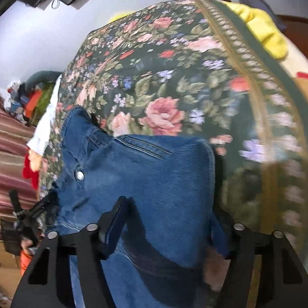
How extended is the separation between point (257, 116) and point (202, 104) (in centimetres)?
5.5

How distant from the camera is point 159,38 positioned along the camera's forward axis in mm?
211

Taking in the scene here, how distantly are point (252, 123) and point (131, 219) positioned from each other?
0.433 feet

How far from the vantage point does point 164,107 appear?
0.157 m

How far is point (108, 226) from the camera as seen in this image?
7.8 centimetres

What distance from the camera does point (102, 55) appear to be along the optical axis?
0.421 m

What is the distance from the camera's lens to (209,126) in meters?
0.125

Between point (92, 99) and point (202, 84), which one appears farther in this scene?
point (92, 99)

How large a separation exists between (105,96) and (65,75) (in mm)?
583

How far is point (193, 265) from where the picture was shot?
3.12 inches

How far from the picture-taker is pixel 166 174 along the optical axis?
115mm

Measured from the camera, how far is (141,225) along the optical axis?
11.2 centimetres

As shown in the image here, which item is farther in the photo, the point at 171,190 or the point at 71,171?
the point at 71,171

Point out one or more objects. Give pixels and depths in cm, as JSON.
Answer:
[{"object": "denim jacket", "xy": [143, 175], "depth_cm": 13.6}]

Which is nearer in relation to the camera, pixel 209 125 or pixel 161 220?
pixel 161 220

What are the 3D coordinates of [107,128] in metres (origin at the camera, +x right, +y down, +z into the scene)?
(-0.074, -0.041, 0.220)

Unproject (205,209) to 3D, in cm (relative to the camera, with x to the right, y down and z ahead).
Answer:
(3.5, 3.8, 8.9)

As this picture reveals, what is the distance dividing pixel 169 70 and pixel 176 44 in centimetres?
7.9
